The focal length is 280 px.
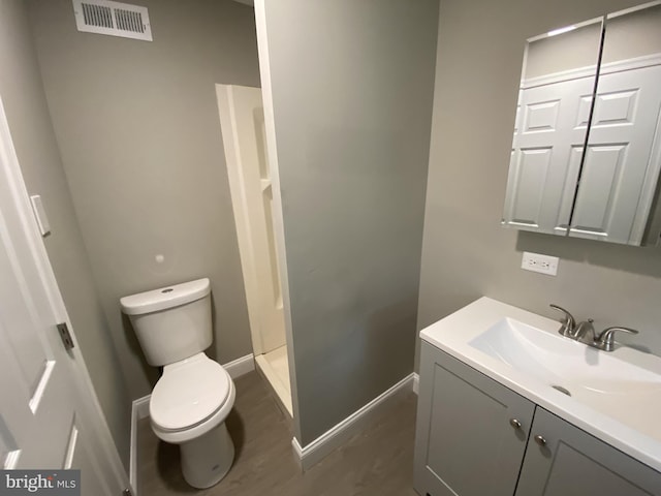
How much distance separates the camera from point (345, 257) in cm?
130

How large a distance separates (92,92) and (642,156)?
86.3 inches

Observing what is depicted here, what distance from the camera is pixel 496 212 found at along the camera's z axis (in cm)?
130

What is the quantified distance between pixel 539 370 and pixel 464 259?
570mm

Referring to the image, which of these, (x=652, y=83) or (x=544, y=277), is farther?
(x=544, y=277)

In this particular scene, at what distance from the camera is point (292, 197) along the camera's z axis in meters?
1.07

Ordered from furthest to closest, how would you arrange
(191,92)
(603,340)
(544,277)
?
(191,92) > (544,277) > (603,340)

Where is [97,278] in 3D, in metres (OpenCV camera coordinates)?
(-1.23, 0.16, 1.48)

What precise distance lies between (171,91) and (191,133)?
0.71ft

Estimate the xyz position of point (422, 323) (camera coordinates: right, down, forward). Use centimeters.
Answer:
(59, 48, 178)

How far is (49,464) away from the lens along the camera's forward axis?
0.66 meters

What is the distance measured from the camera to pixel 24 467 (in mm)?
562

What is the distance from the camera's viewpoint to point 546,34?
3.32 ft

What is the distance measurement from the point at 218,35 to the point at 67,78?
2.47 feet

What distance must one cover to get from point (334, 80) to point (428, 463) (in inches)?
65.7

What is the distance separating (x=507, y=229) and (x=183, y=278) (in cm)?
178

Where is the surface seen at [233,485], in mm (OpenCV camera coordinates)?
(-477, 1171, 1384)

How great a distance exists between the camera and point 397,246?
1.52 meters

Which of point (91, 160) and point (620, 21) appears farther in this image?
point (91, 160)

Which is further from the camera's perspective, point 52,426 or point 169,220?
point 169,220

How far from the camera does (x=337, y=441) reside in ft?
5.07

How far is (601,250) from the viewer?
3.37 feet

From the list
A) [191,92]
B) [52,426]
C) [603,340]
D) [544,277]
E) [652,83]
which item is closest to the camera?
[52,426]
